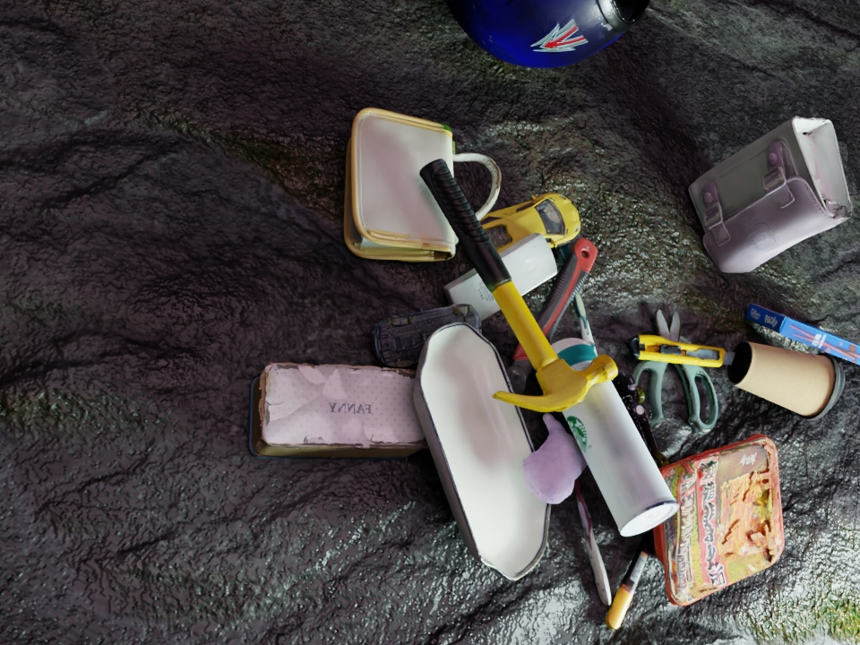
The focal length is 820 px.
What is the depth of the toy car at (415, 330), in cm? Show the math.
Opposite edges: (374, 348), (480, 326)
Physical size across the line of sight ~ 11.8 cm
Size in the image = sqrt((480 - 374)**2 + (348 - 326)**2) = 108 px
Distance = focal length * physical size / size in the image = 820 * 11.8 / 108 = 89.6 cm
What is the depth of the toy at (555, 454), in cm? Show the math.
Opposite edges: (568, 432), (539, 499)
Physical size across the line of sight ~ 8.0 cm
Size in the image = sqrt((568 - 539)**2 + (499 - 432)**2) = 73 px
Distance = focal length * physical size / size in the image = 820 * 8.0 / 73 = 89.9 cm
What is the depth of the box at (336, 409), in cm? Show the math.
Opposite edges: (249, 414), (416, 415)
Physical size across the line of sight ~ 16.5 cm
Size in the image = sqrt((416 - 249)**2 + (415 - 414)**2) = 167 px
Distance = focal length * physical size / size in the image = 820 * 16.5 / 167 = 81.0 cm
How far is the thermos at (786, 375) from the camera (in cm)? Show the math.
Opposite edges: (727, 368), (842, 390)
Physical size across the line of sight ~ 15.6 cm
Size in the image = sqrt((842 - 727)**2 + (390 - 368)**2) = 117 px
Distance = focal length * physical size / size in the image = 820 * 15.6 / 117 = 109.3 cm
